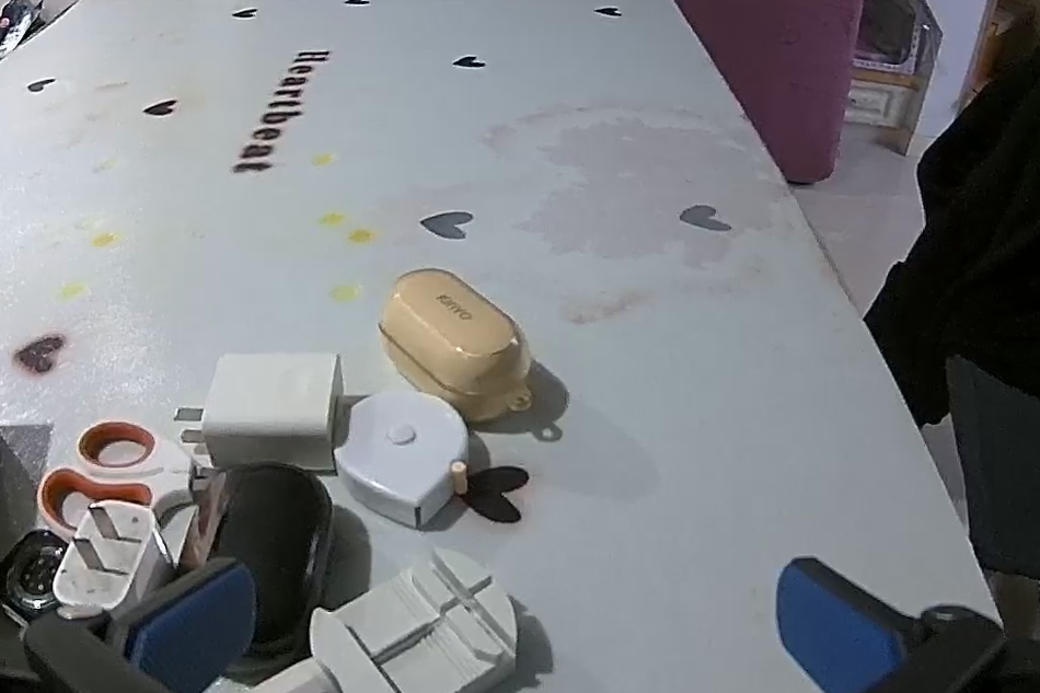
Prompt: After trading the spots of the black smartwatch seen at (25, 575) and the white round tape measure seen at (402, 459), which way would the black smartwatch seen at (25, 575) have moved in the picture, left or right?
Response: right

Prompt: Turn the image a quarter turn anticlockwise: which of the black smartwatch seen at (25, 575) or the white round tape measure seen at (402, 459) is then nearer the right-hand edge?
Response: the black smartwatch

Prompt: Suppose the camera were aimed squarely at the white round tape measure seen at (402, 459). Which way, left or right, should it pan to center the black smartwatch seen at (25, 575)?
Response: left

